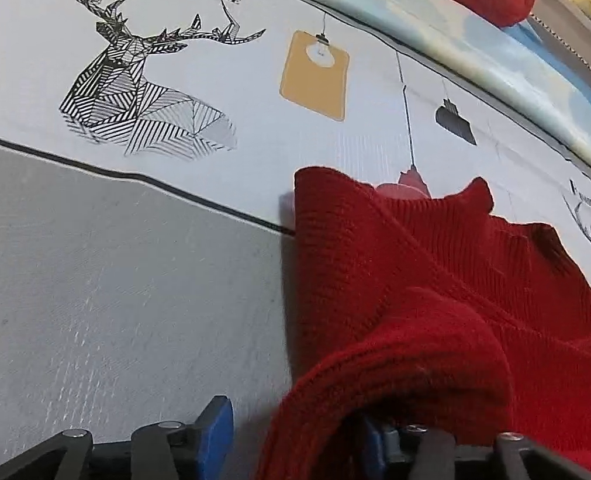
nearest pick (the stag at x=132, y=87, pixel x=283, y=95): The stag at x=132, y=87
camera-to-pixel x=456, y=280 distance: 10.3 inches
